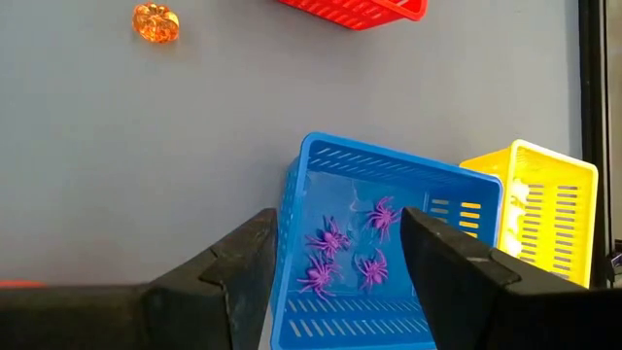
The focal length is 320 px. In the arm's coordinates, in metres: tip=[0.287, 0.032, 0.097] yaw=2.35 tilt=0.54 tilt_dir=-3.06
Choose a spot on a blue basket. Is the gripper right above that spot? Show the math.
Blue basket: at (390, 175)
Where the gripper would land: (292, 216)
Error right in the picture ≈ 0.083 m
Error up in the picture ≈ 0.024 m
Picture right, in the arm's axes = (cos(yaw), sin(yaw)) = (cos(2.35), sin(2.35)) = (-0.703, 0.711)
Picture up, in the arm's axes = (-sin(yaw), cos(yaw)) = (-0.711, -0.703)
Move = error right · picture right + error up · picture up = 0.083 · (-0.703, 0.711) + 0.024 · (-0.711, -0.703) = (-0.075, 0.042) m
Target = tip + move = (0.287, 0.032) + (-0.075, 0.042) = (0.212, 0.074) m
Length of the move = √((-0.075)² + 0.042²) = 0.086 m
Lined up (within 0.02 m)? 0.086 ≥ 0.02, so no
